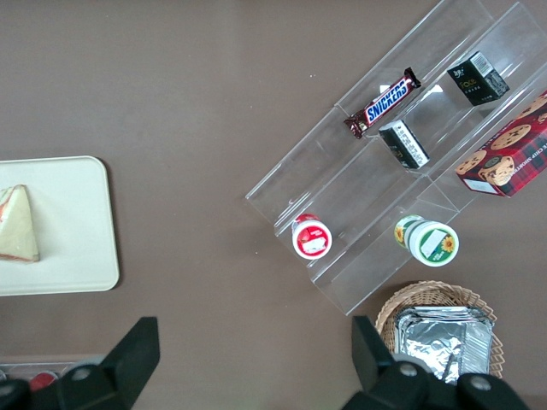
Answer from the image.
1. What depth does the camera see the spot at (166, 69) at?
The depth of the spot at (166, 69) is 59.2 centimetres.
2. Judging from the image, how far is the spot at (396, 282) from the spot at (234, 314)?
The spot at (234, 314) lies at a distance from the spot at (396, 282) of about 31.8 centimetres.
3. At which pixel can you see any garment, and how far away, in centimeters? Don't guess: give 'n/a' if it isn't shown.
n/a
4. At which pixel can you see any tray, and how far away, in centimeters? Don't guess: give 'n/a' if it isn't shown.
(81, 231), 63.6 centimetres
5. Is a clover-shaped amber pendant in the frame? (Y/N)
N
